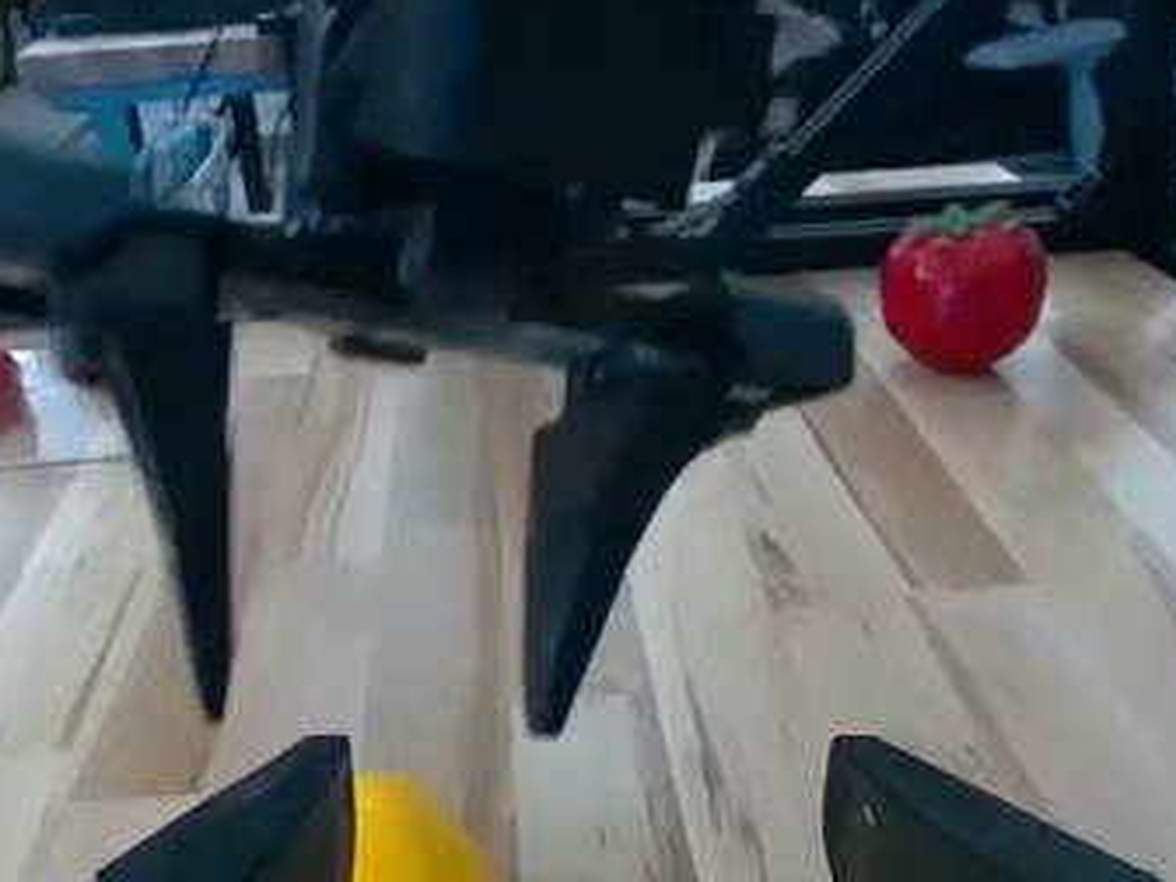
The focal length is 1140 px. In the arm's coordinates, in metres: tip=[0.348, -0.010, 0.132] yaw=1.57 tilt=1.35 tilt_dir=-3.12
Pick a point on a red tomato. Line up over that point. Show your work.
Red tomato: pixel (964, 271)
Going straight down, the gripper lands: below the image
Offset right in the image ~ 0.174 m
Offset up in the image ~ 0.384 m
Image right, in the arm's axes = (cos(yaw), sin(yaw)) = (cos(1.57), sin(1.57)) = (0.001, 1.000)
Image up, in the arm's axes = (-sin(yaw), cos(yaw)) = (-1.000, 0.001)
Move = offset right * image right + offset up * image up = 0.174 * (0.001, 1.000) + 0.384 * (-1.000, 0.001) = (-0.384, 0.174) m
Goal = tip + move = (0.348, -0.010) + (-0.384, 0.174) = (-0.036, 0.164) m
Distance to move = sqrt((-0.384)**2 + 0.174**2) = 0.422 m
Already lined up (within 0.02 m)? 0.422 >= 0.02, so no
